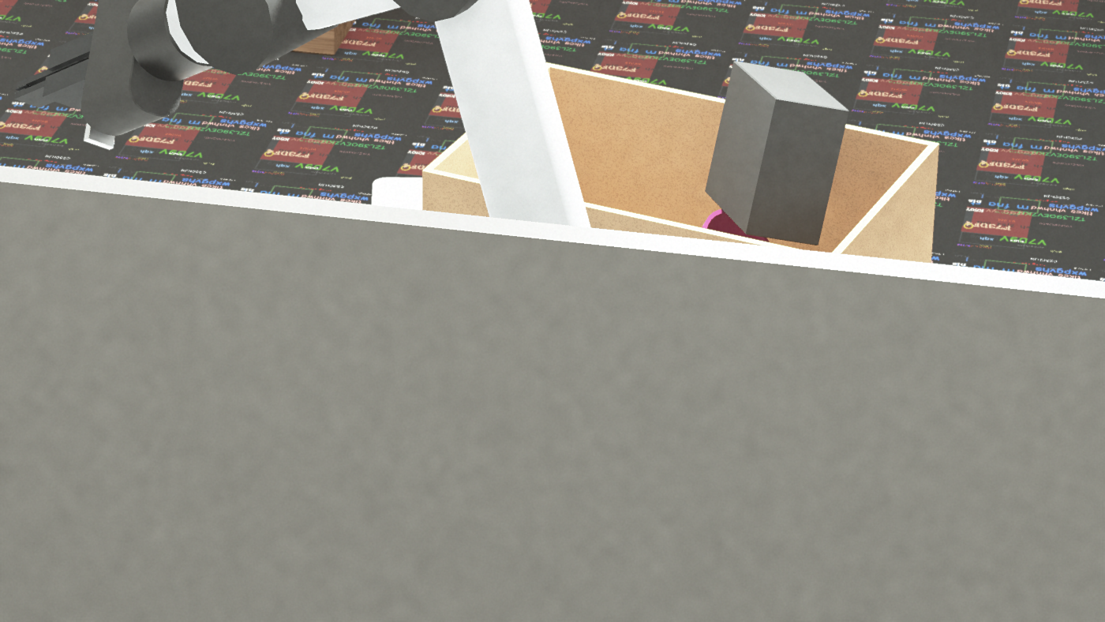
camera-to-point at (43, 91) distance ... 2.7 m
depth reading for the box near (776, 153) ... 2.7 m
the point at (925, 252) distance from lens ... 2.8 m
distance from the point at (591, 248) to the box near (776, 153) ... 0.4 m
measured depth of the point at (591, 248) ... 2.3 m
the point at (193, 18) distance from lens ... 2.5 m
farther object (the point at (209, 61) | the point at (695, 211)) ... the point at (695, 211)
Euclidean the point at (695, 211)–the point at (925, 252) ... 0.2 m
